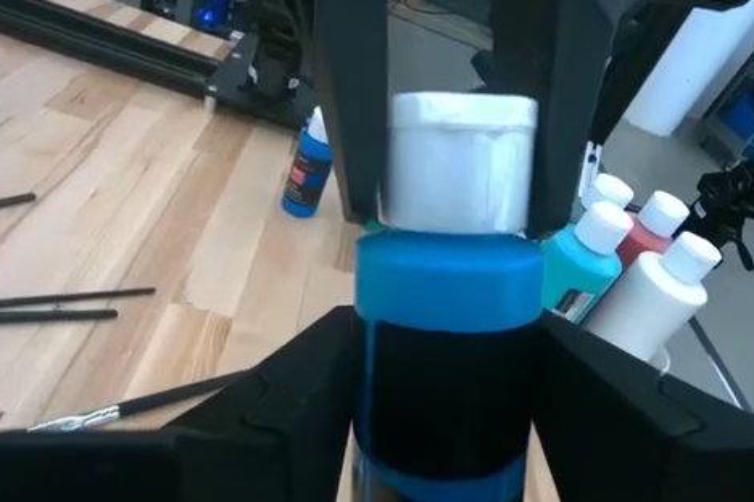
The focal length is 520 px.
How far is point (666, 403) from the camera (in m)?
0.066
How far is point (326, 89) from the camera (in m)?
0.088
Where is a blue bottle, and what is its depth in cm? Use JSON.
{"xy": [582, 261], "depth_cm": 31.1}
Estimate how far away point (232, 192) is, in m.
0.469
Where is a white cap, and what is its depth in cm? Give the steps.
Location: (664, 211)
Edge pixels: (650, 232), (675, 198)
Apparent size = sqrt((675 - 650)**2 + (232 - 198)**2) = 42 px
Physical size ~ 3.0 cm
Distance = focal length * physical size / apparent size = 520 * 3.0 / 42 = 37.1 cm
